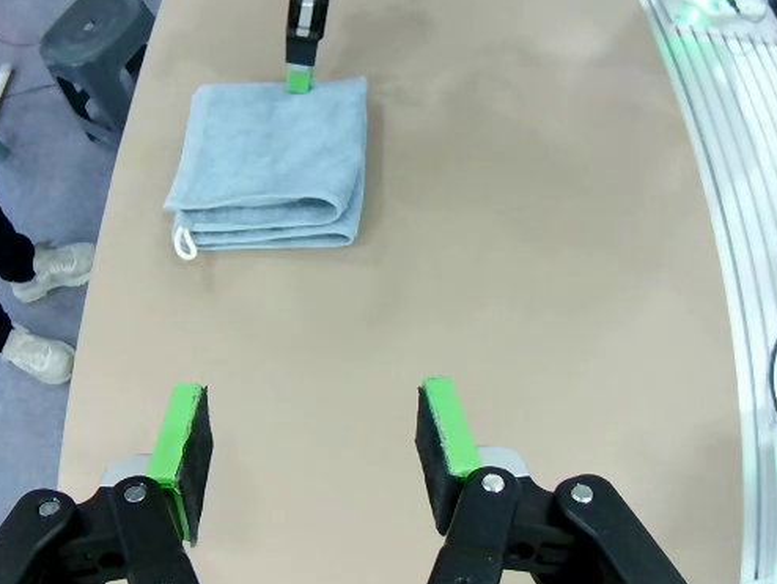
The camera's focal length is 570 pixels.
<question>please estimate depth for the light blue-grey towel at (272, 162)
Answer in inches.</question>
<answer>20.9 in</answer>
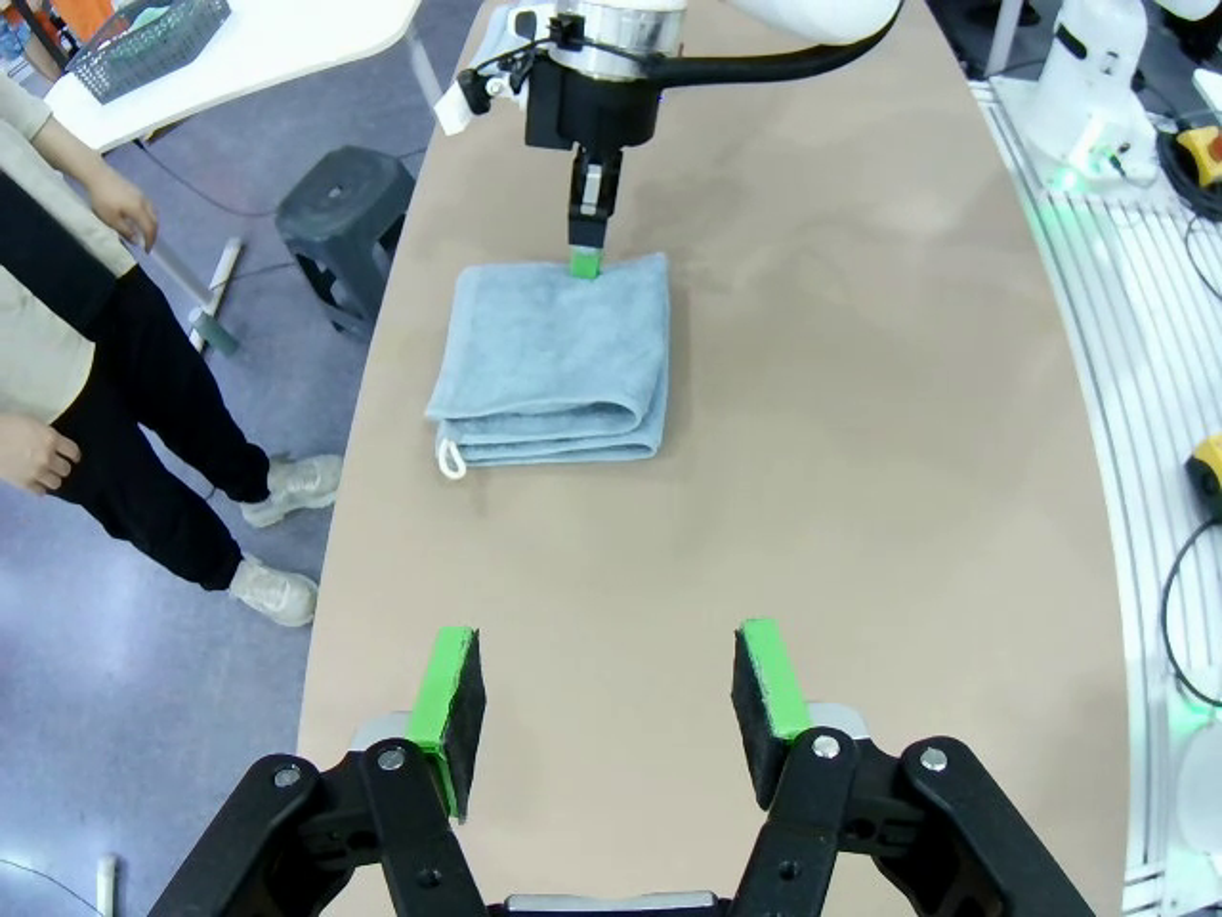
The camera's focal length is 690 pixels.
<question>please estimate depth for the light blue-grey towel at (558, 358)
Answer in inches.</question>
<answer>20.9 in</answer>
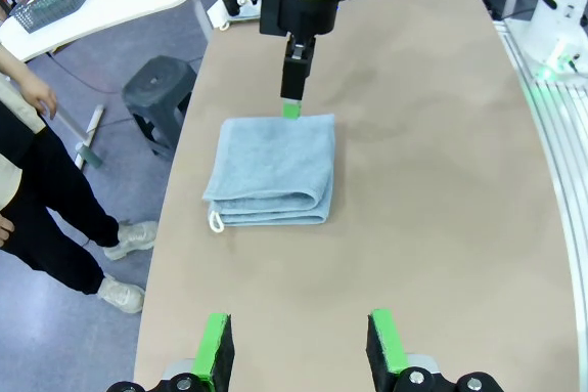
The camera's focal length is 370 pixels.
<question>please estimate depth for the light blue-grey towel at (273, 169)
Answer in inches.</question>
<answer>20.8 in</answer>
